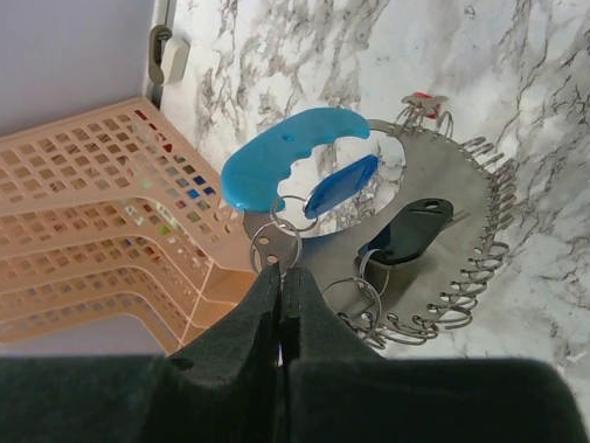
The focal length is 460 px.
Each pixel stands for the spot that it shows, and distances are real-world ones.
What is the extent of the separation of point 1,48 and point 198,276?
12.62 inches

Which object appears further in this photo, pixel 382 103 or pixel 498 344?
pixel 498 344

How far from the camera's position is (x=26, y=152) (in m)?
0.520

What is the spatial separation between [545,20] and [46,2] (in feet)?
1.454

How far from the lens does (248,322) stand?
9.7cm

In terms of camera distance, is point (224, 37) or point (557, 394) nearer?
point (557, 394)

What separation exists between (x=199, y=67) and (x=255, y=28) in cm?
10.8

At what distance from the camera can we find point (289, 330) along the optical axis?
0.094 meters

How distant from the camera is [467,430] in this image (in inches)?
1.22

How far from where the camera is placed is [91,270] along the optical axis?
0.634 metres

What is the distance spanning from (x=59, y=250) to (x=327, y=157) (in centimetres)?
40.6

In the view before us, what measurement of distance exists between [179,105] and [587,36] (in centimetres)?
45.7

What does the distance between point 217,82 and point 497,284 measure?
0.359 meters

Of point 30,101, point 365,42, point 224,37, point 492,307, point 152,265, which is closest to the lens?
point 365,42

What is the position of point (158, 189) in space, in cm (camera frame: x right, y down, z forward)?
(-16.3, -3.8, 55.4)

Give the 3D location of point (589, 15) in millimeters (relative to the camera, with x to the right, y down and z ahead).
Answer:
(177, -123, 268)

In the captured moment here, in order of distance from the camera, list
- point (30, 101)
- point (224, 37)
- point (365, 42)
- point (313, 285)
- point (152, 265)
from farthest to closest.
point (152, 265), point (30, 101), point (224, 37), point (365, 42), point (313, 285)

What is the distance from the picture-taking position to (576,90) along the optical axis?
0.289 meters

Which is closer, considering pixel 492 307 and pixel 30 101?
pixel 492 307

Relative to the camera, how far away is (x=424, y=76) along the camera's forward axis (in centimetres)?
35.4

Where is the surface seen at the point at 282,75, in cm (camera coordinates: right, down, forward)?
(-1.3, -14.3, 45.1)

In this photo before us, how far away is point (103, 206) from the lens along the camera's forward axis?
23.82 inches

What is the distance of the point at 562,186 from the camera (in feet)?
1.052
